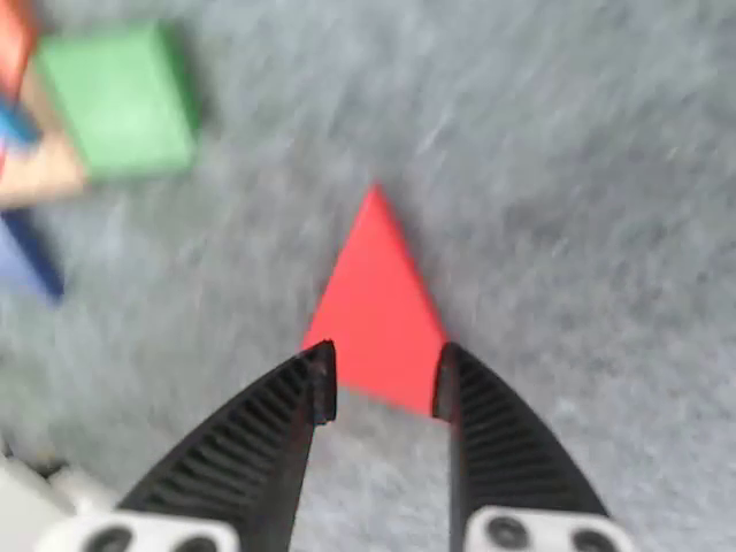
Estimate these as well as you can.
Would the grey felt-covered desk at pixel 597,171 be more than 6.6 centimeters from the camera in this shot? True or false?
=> true
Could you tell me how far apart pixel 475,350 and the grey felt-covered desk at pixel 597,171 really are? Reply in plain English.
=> Around 6.5 centimeters, point to point.
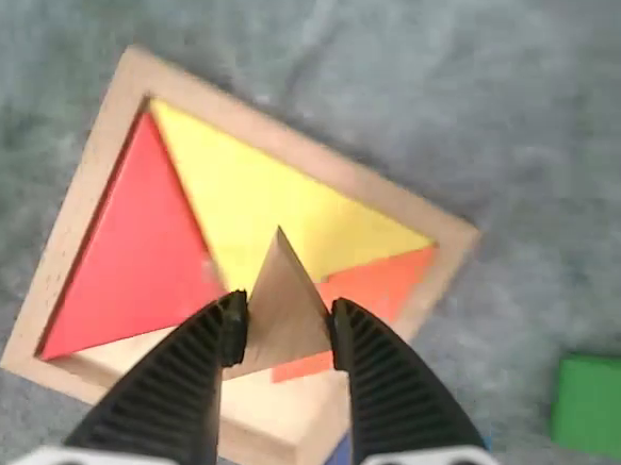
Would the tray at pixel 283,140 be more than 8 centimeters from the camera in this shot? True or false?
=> true
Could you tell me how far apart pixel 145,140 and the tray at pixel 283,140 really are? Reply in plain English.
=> Around 4.2 centimeters, point to point.
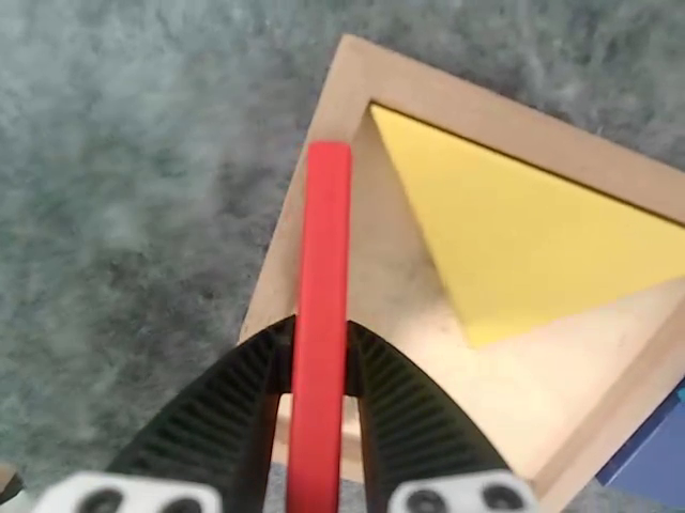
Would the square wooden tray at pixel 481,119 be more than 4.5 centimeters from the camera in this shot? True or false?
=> true
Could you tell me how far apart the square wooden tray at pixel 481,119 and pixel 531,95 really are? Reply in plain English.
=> Around 1.5 centimeters, point to point.
